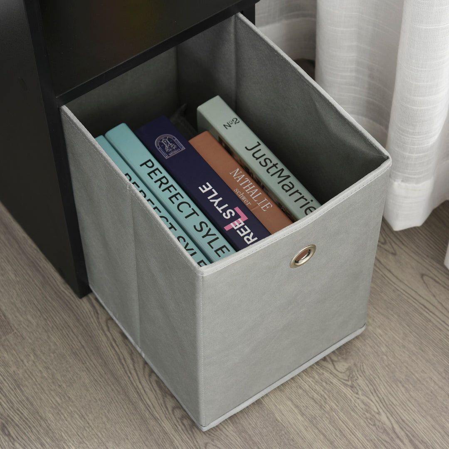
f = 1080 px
Input: Camera distance of the teal book at column 169, row 193 in millimetres?
Output: 1194mm.
Input: The brown leather book at column 240, row 182 is how far from the navy blue book at column 201, row 183 in millimetres?
Output: 50mm.
Input: What's the biggest dimension of the silver grommet in millimetres?
Output: 33mm.
Input: camera to the brown leather book at column 240, row 182 distance pls
Report lengths in millimetres.
Output: 1222mm.
Input: What's the camera depth reading for the silver grommet in millimetres?
Output: 1108mm.
